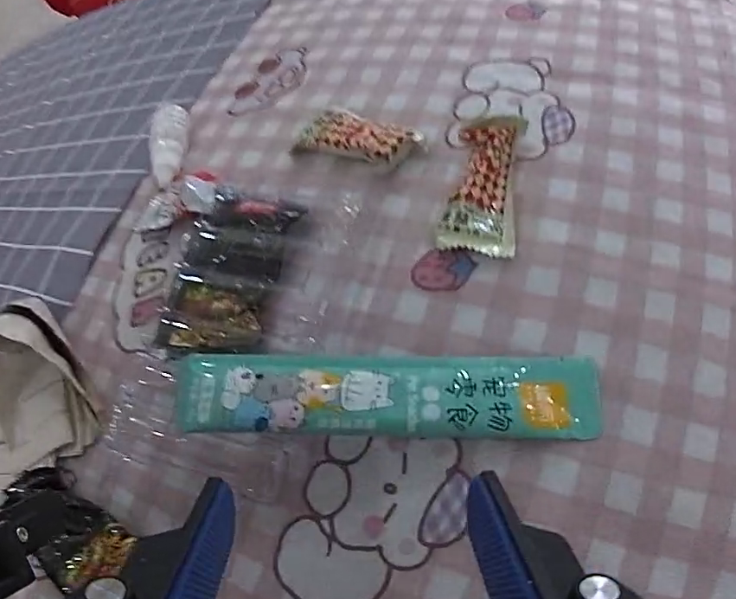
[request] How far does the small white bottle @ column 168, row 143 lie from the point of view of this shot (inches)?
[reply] 11.8 in.
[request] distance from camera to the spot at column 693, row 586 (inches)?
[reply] 5.2 in.
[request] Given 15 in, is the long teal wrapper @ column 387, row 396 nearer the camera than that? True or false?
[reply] True.
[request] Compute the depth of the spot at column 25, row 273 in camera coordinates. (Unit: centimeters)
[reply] 31.6 cm.
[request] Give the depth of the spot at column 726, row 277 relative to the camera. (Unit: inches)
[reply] 7.1 in.
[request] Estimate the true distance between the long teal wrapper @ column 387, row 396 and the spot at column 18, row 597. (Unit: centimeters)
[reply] 22.1 cm.
